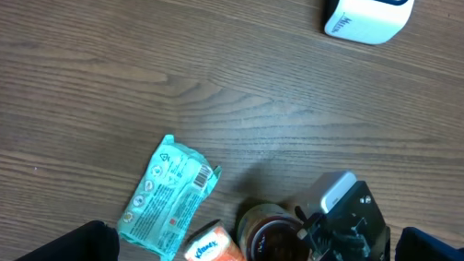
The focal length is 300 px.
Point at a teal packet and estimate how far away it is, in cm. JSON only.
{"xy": [180, 178], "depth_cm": 33.5}
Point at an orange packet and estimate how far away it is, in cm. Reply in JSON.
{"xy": [213, 255], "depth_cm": 32.8}
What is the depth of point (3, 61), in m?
0.327
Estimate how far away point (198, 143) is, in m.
0.358
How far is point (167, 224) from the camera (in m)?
0.324
